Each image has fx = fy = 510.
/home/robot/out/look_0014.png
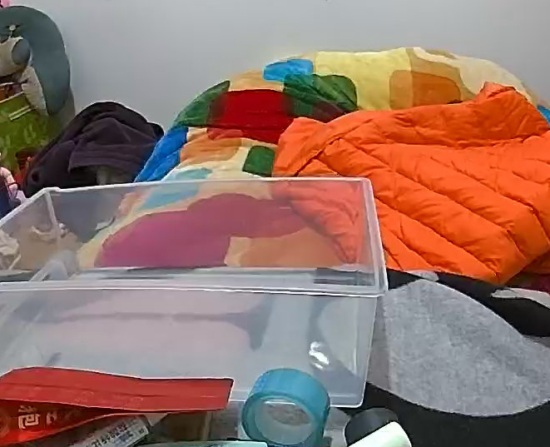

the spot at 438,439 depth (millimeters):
227
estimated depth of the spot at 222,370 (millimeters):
250
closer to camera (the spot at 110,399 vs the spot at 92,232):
spot at 110,399
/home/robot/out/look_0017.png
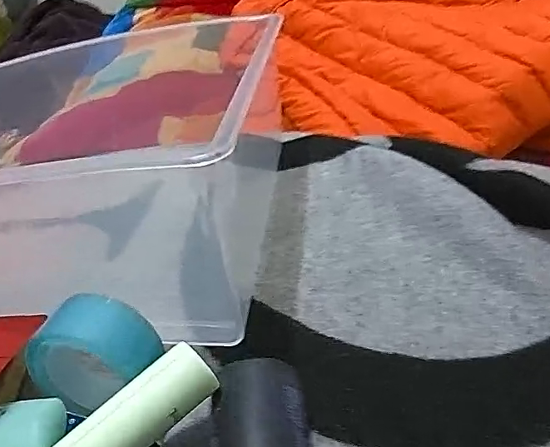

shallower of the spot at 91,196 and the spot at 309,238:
spot at 91,196
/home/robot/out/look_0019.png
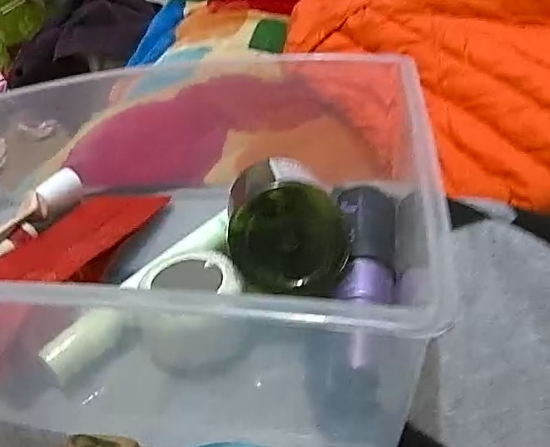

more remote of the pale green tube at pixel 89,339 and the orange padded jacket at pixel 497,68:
orange padded jacket
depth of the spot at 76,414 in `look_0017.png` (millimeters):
132
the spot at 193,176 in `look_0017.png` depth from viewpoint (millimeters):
125
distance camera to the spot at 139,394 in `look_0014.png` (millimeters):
212
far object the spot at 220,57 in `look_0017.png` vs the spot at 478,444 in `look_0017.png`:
spot at 220,57 in `look_0017.png`
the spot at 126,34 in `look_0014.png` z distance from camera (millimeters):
1823
